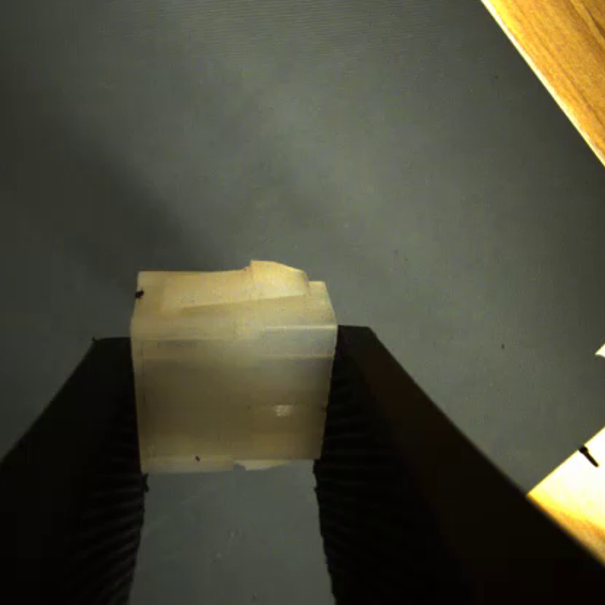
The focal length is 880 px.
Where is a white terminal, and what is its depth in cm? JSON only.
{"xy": [231, 379], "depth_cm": 12.0}
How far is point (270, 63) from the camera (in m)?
0.24
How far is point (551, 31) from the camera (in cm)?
25.8
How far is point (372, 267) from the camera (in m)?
0.27
